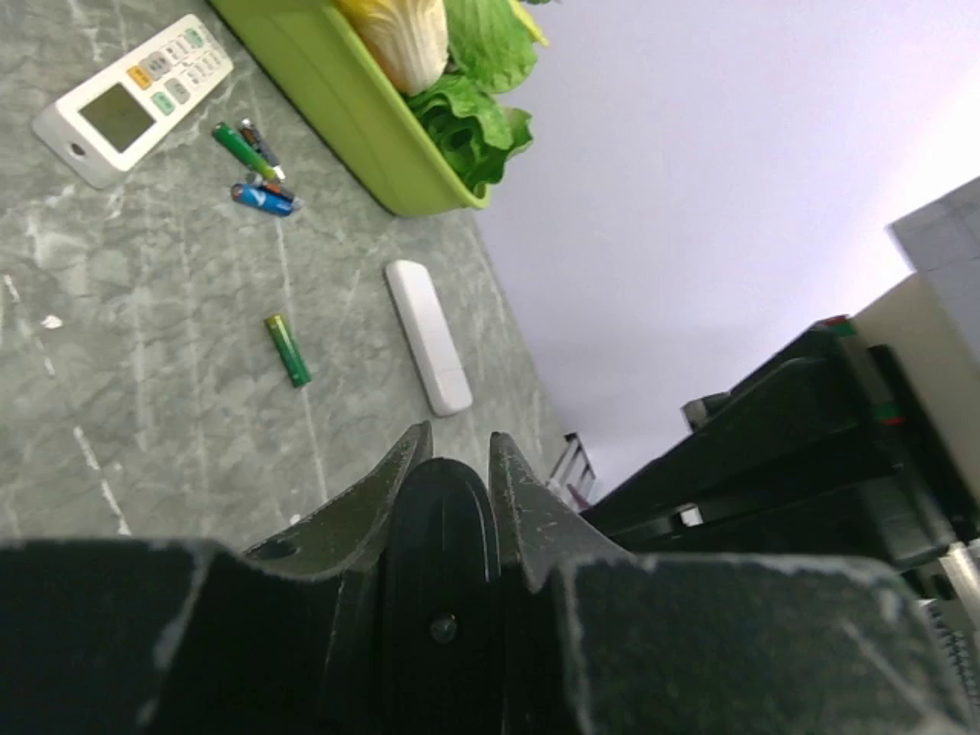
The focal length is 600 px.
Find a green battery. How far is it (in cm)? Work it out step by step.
Position in the image: (277, 322)
Edge pixels: (273, 315), (303, 384)
Apparent size = √((303 - 273)² + (384 - 315)²) = 75 px
Physical size ≈ 4.3 cm
Depth = focal length · physical size / apparent size = 600 · 4.3 / 75 = 34.4 cm
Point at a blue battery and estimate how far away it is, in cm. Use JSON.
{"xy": [247, 195], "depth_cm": 35.4}
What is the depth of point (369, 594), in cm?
6.5
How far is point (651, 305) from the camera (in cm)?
76.6
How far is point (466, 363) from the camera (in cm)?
58.4
